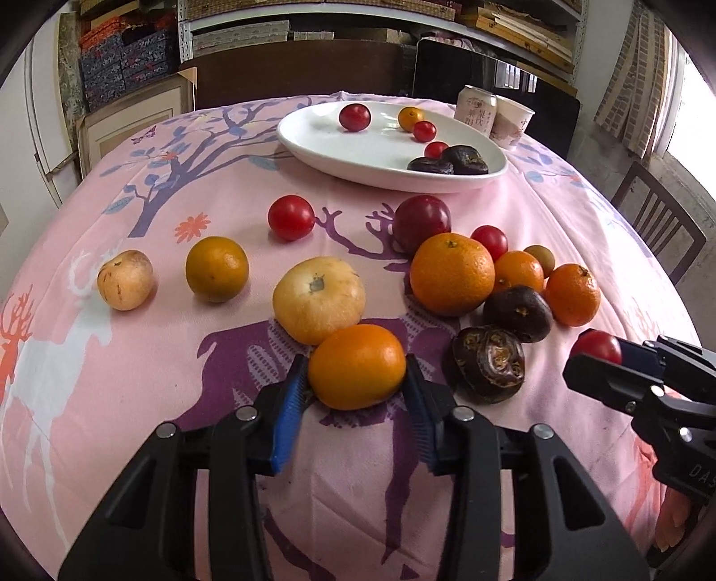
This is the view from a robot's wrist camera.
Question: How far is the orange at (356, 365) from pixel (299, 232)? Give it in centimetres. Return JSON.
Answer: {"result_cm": 10.1}

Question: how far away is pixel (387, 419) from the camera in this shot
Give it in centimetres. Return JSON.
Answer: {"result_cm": 11.5}

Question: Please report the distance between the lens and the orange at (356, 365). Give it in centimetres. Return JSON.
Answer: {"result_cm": 9.9}

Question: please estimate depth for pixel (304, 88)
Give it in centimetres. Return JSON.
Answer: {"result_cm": 83.7}

